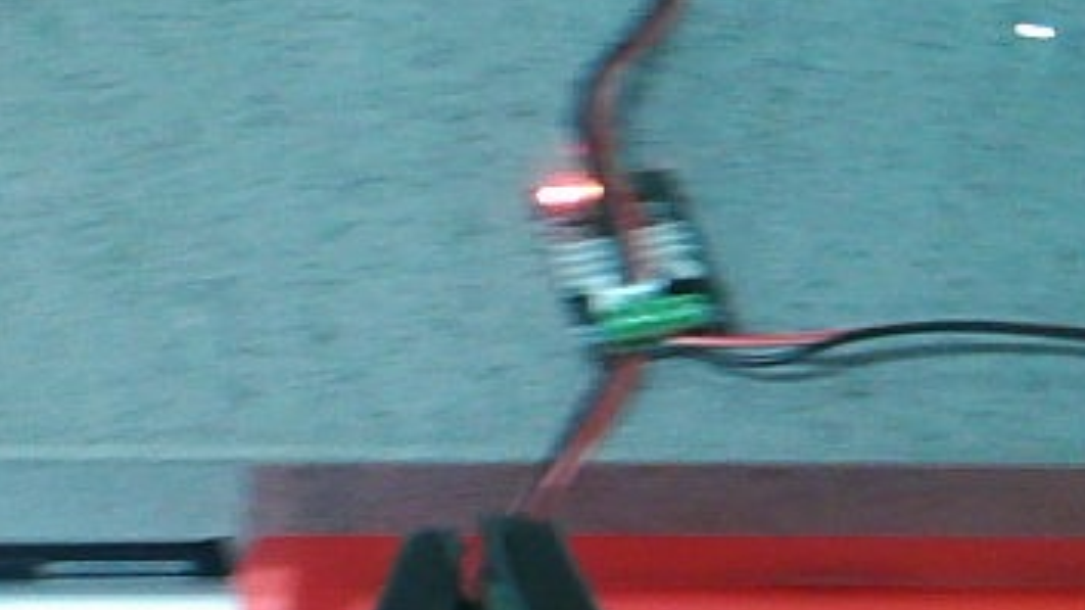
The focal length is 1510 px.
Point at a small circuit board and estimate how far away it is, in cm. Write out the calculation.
Pixel: (675, 298)
Opposite edges: (556, 276), (698, 236)
Apparent span = sqrt((698 - 556)^2 + (276 - 236)^2) = 148 px
Physical span: about 3.3 cm
Distance = focal length * physical span / apparent span = 1510 * 3.3 / 148 = 33.7 cm
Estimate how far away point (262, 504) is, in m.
0.332
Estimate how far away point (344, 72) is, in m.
0.380
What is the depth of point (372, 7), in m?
0.393
